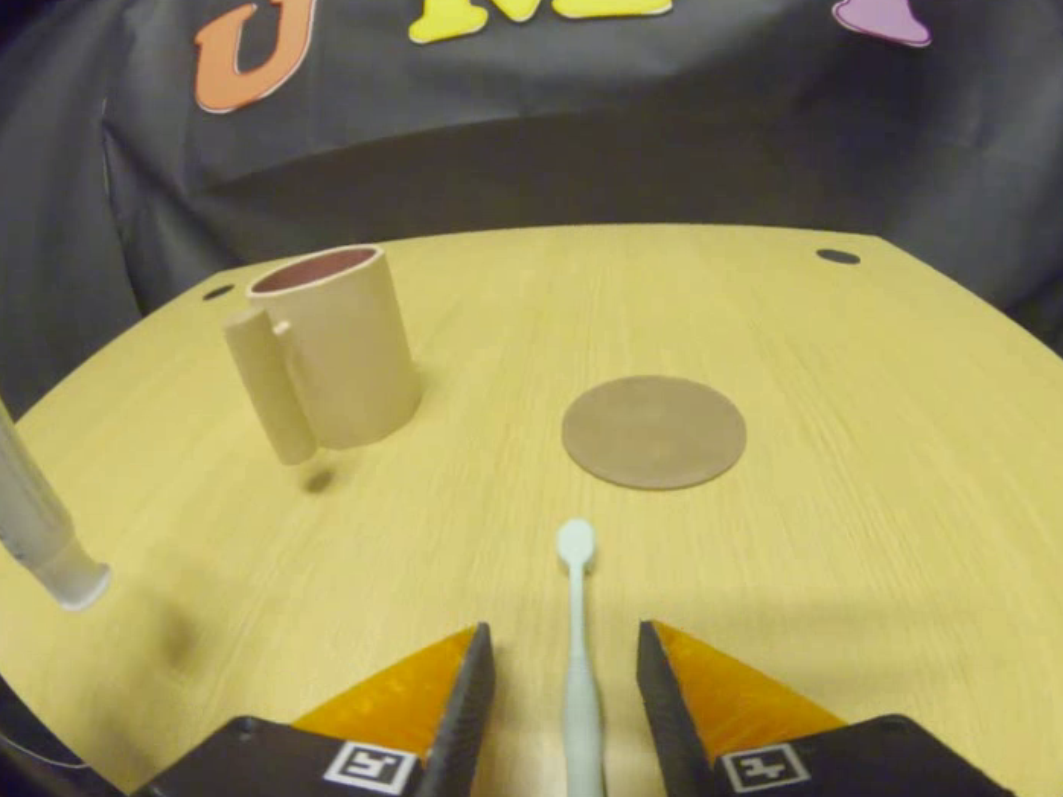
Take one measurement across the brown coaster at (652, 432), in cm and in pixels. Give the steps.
Physical span ≈ 9.2 cm
Edges: (561, 432), (745, 432)
Span in the image = 745 - 561 = 184 px
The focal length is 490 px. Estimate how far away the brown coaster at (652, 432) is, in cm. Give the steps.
Depth = focal length × physical span / span in the image = 490 × 9.2 / 184 = 24.5 cm
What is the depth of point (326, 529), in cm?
19.8
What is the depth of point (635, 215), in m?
0.608
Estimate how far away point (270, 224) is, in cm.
65.1
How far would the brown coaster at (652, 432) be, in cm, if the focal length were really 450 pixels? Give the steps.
Depth = focal length × physical span / span in the image = 450 × 9.2 / 184 = 22.5 cm
